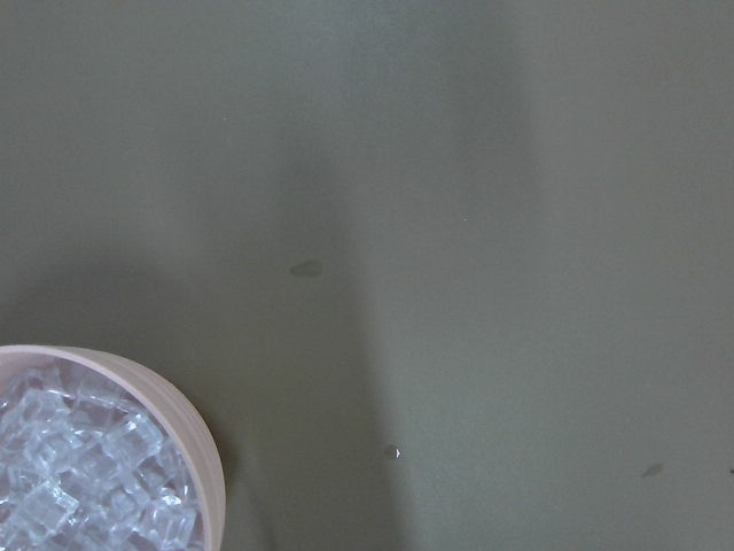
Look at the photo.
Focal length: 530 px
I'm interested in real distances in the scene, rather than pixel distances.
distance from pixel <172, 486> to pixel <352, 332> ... 14.6 cm
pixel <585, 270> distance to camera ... 34.4 cm
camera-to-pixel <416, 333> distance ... 35.7 cm
